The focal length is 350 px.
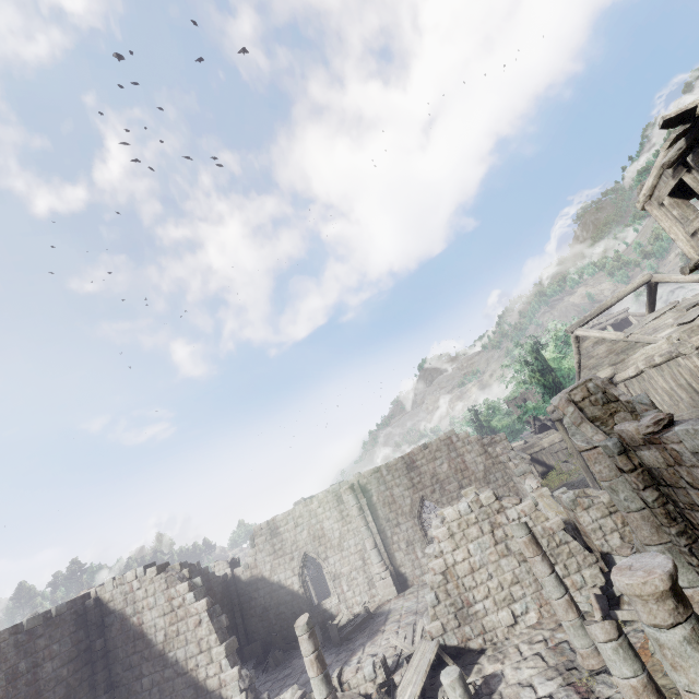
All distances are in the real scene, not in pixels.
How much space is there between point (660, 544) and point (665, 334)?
10.9 m

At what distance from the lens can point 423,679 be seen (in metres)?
9.73

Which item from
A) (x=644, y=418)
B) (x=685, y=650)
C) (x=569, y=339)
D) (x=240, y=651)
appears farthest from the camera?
(x=569, y=339)

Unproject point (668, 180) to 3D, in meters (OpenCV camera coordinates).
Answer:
(9.43, -4.98, 10.31)

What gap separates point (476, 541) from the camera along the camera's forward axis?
12273 millimetres

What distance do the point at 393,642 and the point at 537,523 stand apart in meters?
7.94

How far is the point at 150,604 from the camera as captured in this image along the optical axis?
46.2 ft

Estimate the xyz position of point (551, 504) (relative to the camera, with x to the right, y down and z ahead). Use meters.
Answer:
(9.22, 7.07, 15.98)

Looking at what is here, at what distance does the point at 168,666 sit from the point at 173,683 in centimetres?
54

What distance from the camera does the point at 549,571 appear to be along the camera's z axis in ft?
30.1

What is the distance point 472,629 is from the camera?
37.9 ft

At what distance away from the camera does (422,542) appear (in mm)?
21078

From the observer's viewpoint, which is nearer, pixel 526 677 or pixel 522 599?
pixel 526 677

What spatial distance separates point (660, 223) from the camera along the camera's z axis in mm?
11172

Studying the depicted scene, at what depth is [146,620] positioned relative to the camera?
13.9m

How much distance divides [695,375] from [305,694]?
18.4m

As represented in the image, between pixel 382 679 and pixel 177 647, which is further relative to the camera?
pixel 177 647

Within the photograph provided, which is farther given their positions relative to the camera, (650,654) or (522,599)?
(522,599)

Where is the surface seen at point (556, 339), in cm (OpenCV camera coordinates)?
(1780, -89, 3006)

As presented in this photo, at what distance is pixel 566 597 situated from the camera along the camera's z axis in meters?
8.93

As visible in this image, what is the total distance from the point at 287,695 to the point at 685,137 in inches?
835

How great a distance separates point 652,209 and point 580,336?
881 centimetres

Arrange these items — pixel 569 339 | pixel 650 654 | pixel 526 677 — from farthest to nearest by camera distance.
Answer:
1. pixel 569 339
2. pixel 526 677
3. pixel 650 654
